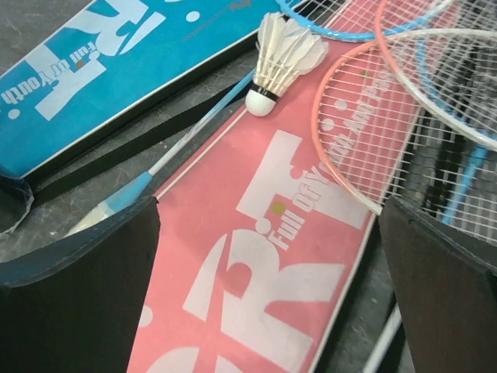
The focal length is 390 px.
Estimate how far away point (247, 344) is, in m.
0.28
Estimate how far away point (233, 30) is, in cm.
40.6
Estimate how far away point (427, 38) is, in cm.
34.8
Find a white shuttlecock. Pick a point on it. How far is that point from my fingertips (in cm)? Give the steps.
Where the fingertips would meet: at (269, 204), depth ~ 15.0 cm
White shuttlecock: at (292, 48), depth ~ 32.6 cm
Ahead = object depth - fingertip depth = 32.6 - 15.0 = 17.6 cm
Right of the fingertips ~ 1.8 cm
Down from the fingertips ~ -11.2 cm
Total distance = sqrt(ahead**2 + right**2 + down**2) = sqrt(17.6**2 + 1.8**2 + (-11.2)**2) = 20.9 cm
